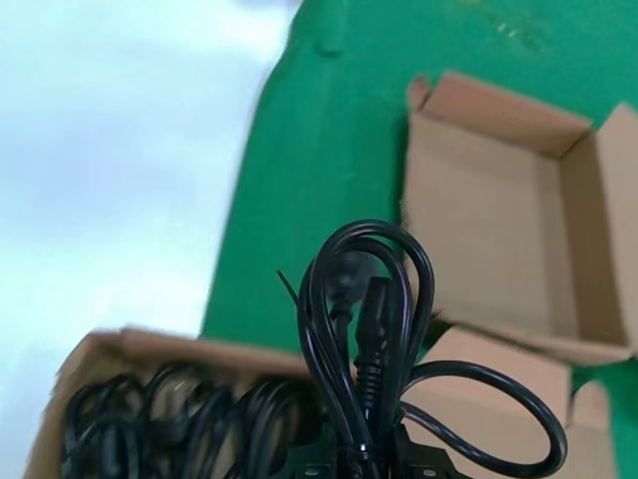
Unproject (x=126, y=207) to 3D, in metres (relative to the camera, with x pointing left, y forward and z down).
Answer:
(0.153, 0.398, -0.025)

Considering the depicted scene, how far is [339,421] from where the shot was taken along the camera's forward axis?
0.14 metres

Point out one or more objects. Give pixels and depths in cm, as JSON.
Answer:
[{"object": "box", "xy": [90, 362], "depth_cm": 31.8}]

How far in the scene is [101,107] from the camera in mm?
431

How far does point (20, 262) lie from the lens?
358 mm

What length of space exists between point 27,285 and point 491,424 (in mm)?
354

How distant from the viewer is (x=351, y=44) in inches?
21.26

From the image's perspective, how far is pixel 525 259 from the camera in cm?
47.9

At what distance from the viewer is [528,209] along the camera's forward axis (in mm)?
509

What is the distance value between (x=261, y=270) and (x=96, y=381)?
14.5 cm

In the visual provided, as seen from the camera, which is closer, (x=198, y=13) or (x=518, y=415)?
(x=518, y=415)

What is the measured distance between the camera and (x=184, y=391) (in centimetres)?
33.5

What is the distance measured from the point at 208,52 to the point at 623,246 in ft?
1.44

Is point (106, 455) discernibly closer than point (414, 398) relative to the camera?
Yes

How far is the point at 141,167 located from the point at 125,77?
95mm

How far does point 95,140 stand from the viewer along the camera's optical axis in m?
0.42

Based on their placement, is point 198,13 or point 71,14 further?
point 198,13

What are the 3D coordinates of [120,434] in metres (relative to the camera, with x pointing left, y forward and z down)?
(0.121, 0.296, 0.119)
